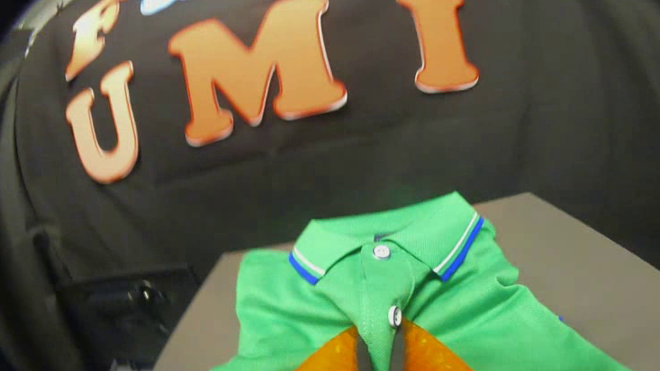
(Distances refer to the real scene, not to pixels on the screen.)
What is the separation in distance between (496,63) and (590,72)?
36.2 cm

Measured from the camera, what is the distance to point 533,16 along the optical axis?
0.524 metres

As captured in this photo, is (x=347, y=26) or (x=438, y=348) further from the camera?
(x=347, y=26)

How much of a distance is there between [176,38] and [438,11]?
621 millimetres

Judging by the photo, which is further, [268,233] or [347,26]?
[268,233]

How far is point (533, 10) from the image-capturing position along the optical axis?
1.700 ft

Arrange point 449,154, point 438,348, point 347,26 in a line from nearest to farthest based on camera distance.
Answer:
point 438,348, point 347,26, point 449,154

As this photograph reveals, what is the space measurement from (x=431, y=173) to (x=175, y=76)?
0.669m

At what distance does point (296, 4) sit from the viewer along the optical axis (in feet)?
1.774

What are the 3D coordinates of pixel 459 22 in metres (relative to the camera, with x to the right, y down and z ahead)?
(0.279, -0.453, 0.548)

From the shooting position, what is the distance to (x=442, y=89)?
599 millimetres

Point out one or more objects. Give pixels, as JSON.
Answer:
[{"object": "green polo shirt", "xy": [517, 350]}]

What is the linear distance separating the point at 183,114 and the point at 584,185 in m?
1.133

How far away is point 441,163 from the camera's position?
0.650 meters

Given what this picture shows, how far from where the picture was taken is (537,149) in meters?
0.632

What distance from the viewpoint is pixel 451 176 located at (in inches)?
25.92

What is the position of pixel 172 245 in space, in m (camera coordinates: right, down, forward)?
(-0.446, 0.176, 0.724)

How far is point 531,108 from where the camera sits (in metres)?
0.602
